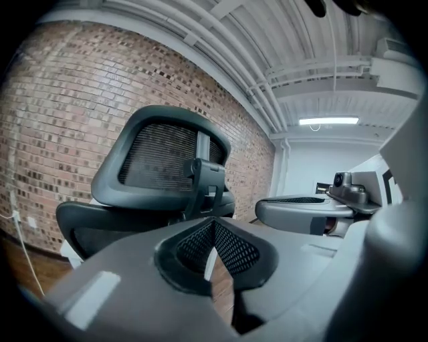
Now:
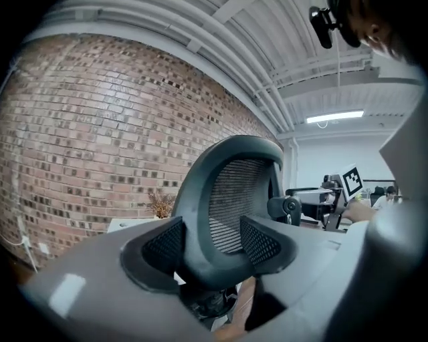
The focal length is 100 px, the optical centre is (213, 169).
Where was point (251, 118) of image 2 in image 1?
[242, 114]
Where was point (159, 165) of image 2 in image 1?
hidden
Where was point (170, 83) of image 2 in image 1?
[162, 73]
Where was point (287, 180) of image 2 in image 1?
[276, 181]
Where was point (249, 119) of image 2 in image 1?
[240, 115]
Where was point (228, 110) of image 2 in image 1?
[218, 104]
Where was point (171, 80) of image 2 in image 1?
[163, 71]
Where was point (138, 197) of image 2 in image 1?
hidden
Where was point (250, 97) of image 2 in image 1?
[245, 94]
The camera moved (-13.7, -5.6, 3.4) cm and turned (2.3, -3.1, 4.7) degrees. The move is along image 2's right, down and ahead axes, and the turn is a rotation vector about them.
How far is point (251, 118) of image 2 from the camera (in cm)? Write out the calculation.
Match in image 1: (242, 114)
Lens distortion: too large to triangulate
Depth by eye ~ 160.3 cm
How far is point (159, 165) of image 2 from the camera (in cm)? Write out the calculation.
Match in image 1: hidden, so can't triangulate
Depth by eye ~ 71.9 cm
